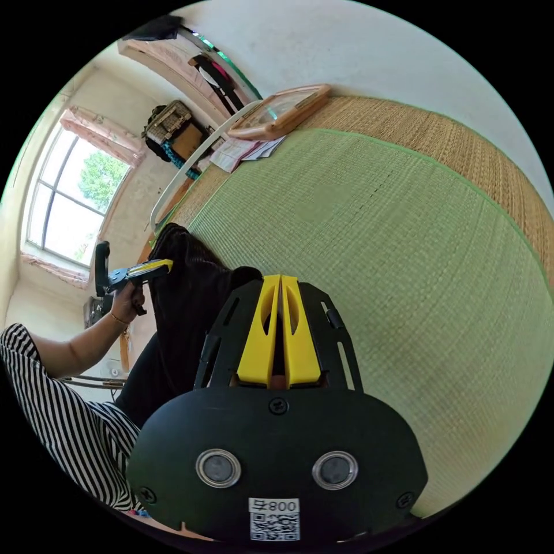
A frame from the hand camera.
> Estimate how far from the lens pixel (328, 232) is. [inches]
11 in
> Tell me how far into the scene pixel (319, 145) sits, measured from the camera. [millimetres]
352 mm
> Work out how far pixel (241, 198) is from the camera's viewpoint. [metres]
0.45 m
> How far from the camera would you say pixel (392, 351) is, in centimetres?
19 cm
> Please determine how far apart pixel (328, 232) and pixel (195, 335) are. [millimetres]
369 mm
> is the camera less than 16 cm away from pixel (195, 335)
no
